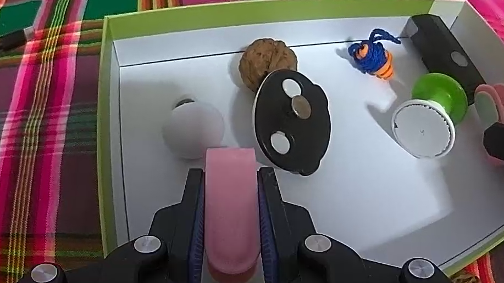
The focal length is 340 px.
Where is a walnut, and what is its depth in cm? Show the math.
Location: (264, 55)
Opposite edges: (240, 73), (289, 48)
Size in pixels = √((289 - 240)² + (73 - 48)²) = 55 px
Actual size ≈ 2.7 cm
Depth = focal length · actual size / size in pixels = 340 · 2.7 / 55 = 16.7 cm
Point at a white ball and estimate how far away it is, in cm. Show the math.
Location: (194, 124)
Opposite edges: (162, 130), (223, 130)
Size in pixels = 223 - 162 = 61 px
Actual size ≈ 2.5 cm
Depth = focal length · actual size / size in pixels = 340 · 2.5 / 61 = 13.9 cm
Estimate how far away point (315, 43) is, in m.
0.194
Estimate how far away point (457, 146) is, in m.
0.158
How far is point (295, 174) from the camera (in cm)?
14.4
